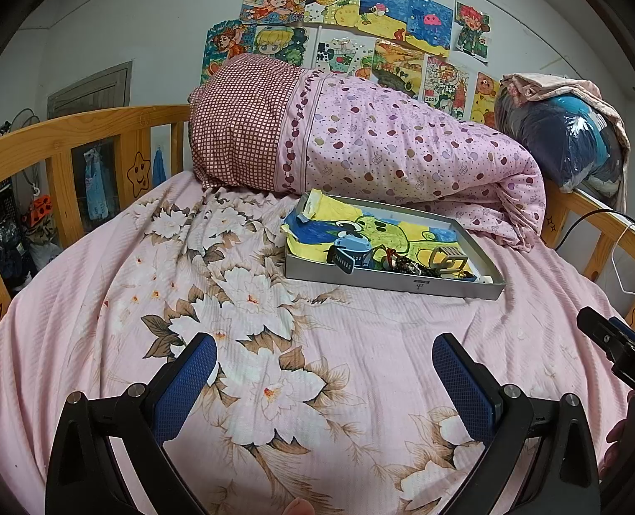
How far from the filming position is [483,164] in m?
0.448

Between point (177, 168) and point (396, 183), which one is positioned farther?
point (177, 168)

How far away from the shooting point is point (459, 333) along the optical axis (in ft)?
0.887

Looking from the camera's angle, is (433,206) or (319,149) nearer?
(319,149)

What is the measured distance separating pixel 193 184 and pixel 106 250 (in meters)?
0.332

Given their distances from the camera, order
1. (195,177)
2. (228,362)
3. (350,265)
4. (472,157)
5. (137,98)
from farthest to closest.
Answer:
(137,98), (195,177), (472,157), (350,265), (228,362)

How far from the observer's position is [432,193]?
510mm

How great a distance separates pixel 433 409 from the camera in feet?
0.610

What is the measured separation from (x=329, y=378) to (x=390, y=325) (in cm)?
10.4

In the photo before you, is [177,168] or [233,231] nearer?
[233,231]

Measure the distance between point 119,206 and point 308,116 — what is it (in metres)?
0.449

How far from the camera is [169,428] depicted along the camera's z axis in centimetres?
5.7

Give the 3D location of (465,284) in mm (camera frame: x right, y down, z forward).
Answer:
(211, 37, 321)

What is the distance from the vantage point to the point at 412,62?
0.918m

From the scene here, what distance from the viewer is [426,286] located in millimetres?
325

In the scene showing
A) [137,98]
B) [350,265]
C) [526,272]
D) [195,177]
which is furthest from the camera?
[137,98]

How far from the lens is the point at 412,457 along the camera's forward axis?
0.472 ft

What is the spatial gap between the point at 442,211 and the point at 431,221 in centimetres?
9.0

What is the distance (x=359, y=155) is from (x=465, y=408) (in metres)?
0.486

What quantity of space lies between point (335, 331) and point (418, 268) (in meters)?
0.179

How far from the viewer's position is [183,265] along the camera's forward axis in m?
0.307

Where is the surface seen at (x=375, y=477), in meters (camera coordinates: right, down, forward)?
(0.041, 0.157, 0.129)

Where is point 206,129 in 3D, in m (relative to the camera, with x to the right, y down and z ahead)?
(-0.253, -0.290, 0.491)
